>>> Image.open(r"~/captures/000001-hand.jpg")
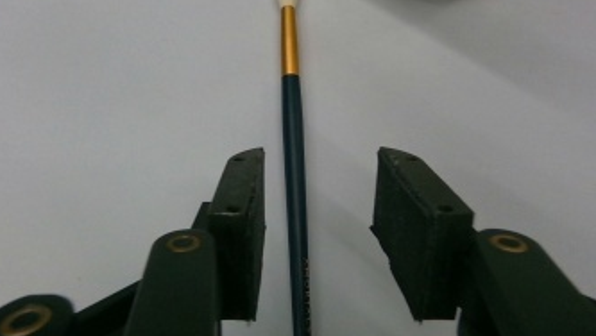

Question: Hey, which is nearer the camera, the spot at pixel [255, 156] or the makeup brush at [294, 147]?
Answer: the spot at pixel [255, 156]

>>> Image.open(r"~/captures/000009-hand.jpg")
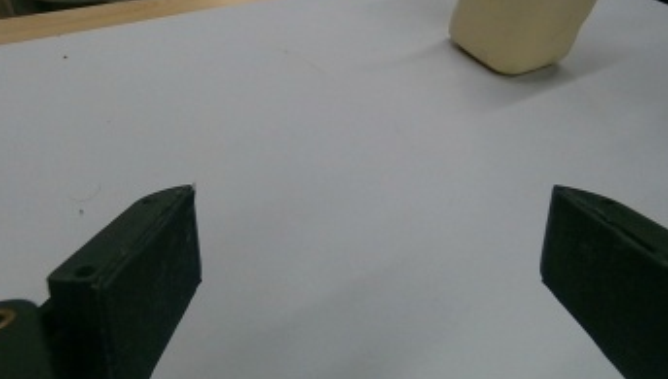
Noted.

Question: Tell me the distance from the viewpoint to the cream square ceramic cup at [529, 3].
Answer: around 28.8 centimetres

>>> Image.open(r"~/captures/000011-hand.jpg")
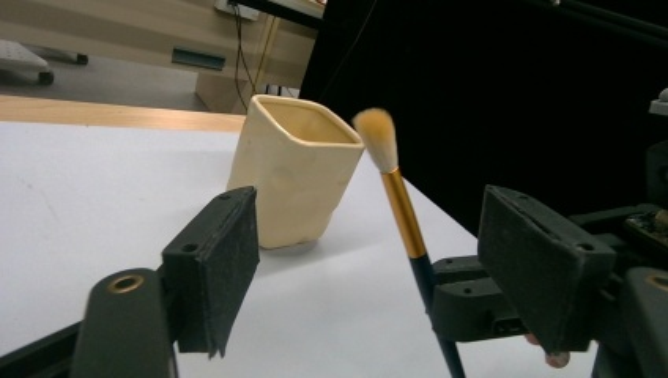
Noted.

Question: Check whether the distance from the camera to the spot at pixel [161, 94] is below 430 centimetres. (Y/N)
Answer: Y

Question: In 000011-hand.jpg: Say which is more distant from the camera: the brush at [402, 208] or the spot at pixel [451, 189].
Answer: the spot at pixel [451, 189]

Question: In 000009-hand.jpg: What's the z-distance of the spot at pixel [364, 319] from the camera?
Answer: around 18.2 centimetres

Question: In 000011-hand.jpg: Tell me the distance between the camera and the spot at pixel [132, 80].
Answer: around 178.9 centimetres

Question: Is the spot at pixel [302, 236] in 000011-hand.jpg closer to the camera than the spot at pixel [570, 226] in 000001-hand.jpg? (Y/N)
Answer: N

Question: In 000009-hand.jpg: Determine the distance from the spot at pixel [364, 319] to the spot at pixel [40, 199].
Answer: around 17.5 centimetres

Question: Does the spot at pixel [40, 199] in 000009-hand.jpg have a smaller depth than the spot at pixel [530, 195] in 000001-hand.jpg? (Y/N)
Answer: N

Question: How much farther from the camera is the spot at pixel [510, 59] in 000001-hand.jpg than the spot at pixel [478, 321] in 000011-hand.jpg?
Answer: 3.3 centimetres

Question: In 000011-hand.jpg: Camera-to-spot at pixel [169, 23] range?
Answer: around 122.9 centimetres

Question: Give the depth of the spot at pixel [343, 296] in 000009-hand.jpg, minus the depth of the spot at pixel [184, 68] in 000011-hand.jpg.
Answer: -117.6 centimetres

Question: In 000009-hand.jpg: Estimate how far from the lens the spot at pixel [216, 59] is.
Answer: around 32.0 centimetres

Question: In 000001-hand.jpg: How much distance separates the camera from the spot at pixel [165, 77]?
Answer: around 15.8 centimetres

